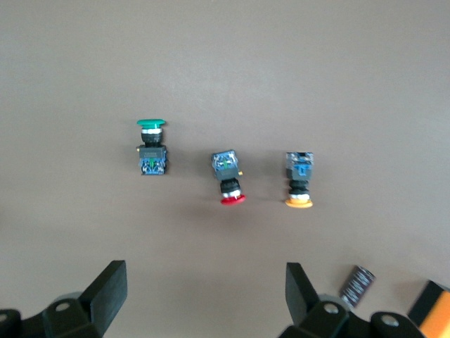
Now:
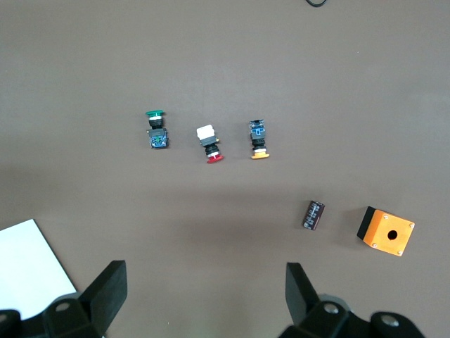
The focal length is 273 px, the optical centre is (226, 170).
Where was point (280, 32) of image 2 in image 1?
[352, 24]
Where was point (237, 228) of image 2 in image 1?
[250, 292]
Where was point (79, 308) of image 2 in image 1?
on the gripper
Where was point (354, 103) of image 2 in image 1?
[437, 141]
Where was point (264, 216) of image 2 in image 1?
hidden
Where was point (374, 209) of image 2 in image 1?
[440, 288]
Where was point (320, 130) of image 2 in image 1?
[383, 173]
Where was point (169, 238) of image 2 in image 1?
[154, 296]
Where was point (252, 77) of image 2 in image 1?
[301, 86]
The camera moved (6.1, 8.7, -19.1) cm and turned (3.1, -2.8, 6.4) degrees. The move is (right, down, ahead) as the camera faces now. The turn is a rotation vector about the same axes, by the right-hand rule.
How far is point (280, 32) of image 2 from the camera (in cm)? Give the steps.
Match in image 1: (352, 24)
Lens distortion: small
With the camera's turn undone = (352, 24) rotated by (-3.1, 2.8, -6.4) degrees = (348, 26)
Shift in x = 348 - 280 = 68 px
Pixels from centre = 348 - 226 = 122 px
Depth = (focal length × move right - pixels from centre × move ahead) / shift = (273 × 6.1 - 122 × (-19.1)) / 68 = (1665.3 - (-2330.2)) / 68 = 3995.5 / 68 = 58.8 cm
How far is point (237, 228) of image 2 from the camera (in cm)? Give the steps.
Match in image 1: (250, 292)
Lens distortion: small
With the camera's turn undone = (250, 292) rotated by (-3.1, 2.8, -6.4) degrees = (279, 307)
Shift in y = 307 - 228 = 79 px
Pixels from centre = 307 - 170 = 137 px
Depth = (focal length × move down - pixels from centre × move ahead) / shift = (273 × 8.7 - 137 × (-19.1)) / 79 = (2375.1 - (-2616.7)) / 79 = 4991.8 / 79 = 63.2 cm
